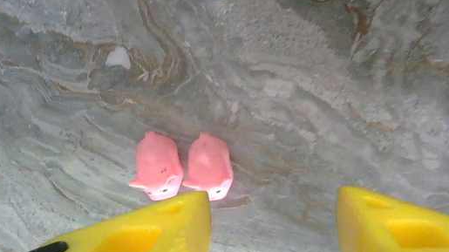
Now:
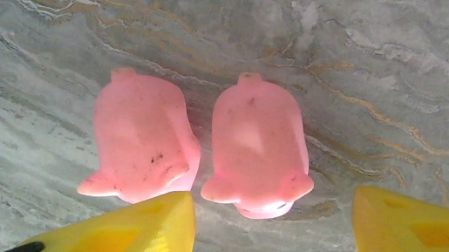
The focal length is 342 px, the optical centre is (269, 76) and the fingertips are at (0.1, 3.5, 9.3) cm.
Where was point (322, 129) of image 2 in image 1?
[241, 160]
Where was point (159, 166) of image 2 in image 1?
[164, 174]
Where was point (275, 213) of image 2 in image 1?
[216, 196]
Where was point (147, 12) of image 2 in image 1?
[160, 106]
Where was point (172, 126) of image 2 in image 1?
[171, 157]
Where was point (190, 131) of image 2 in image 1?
[178, 160]
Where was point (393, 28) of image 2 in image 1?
[272, 111]
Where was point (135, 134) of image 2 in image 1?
[154, 160]
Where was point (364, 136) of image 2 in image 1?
[261, 162]
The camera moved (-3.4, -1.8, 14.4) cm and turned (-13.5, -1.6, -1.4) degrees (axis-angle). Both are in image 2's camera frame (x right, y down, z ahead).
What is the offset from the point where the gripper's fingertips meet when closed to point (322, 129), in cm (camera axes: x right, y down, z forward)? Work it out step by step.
In image 1: (241, 160)
Lens distortion: small
Without the rotation = (241, 160) rotated by (13.5, 1.6, 1.4) degrees = (250, 77)
Shift in x = 250 − 322 = -72 px
Pixels from centre = 250 − 269 = -19 px
Depth = (focal length × move right − pixels from centre × move ahead) / shift = (342 × (-3.4) − (-19) × 14.4) / (-72) = (-1162.8 − (-273.6)) / (-72) = -889.2 / (-72) = 12.4 cm
Right of the camera = (x − centre x) × depth / focal length = (322 − 269) × 12.4 / 342 = 1.9 cm
Down from the camera = (y − centre y) × depth / focal length = (129 − 76) × 12.4 / 342 = 1.9 cm
From the fingertips = (right, down, depth) − fingertips = (1.9, 1.9, 12.4) − (0.1, 3.5, 9.3) = (1.8, -1.6, 3.1) cm
Between the fingers? no
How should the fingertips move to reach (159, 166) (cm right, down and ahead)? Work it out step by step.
In image 1: (164, 174)
Lens distortion: small
Without the rotation = (164, 174) rotated by (13.5, 1.6, 1.4) degrees = (177, 88)
Shift in y = 88 − 166 = -78 px
Pixels from centre = 88 − 76 = 12 px
Depth = (focal length × move down − pixels from centre × move ahead) / shift = (342 × (-1.8) − 12 × 14.4) / (-78) = (-615.6 − 172.8) / (-78) = -788.4 / (-78) = 10.1 cm
Right of the camera = (x − centre x) × depth / focal length = (159 − 269) × 10.1 / 342 = -3.2 cm
Down from the camera = (y − centre y) × depth / focal length = (166 − 76) × 10.1 / 342 = 2.7 cm
From the fingertips = (right, down, depth) − fingertips = (-3.2, 2.7, 10.1) − (0.1, 3.5, 9.3) = (-3.3, -0.8, 0.8) cm
Between the fingers? maybe
